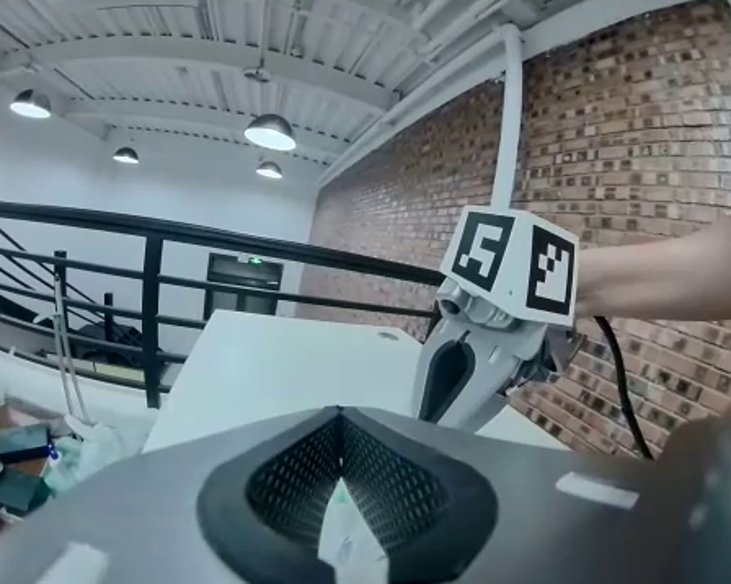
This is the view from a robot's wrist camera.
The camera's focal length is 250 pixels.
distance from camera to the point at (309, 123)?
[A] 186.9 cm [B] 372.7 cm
[B] 372.7 cm
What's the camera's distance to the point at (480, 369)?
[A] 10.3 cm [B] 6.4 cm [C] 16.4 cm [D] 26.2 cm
[C] 16.4 cm
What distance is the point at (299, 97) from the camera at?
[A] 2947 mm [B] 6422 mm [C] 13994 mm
[A] 2947 mm
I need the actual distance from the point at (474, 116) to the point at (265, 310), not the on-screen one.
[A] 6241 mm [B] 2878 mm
[A] 6241 mm
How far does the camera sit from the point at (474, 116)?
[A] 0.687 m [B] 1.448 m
[B] 1.448 m
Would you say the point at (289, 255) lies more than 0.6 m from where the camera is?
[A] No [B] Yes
[B] Yes
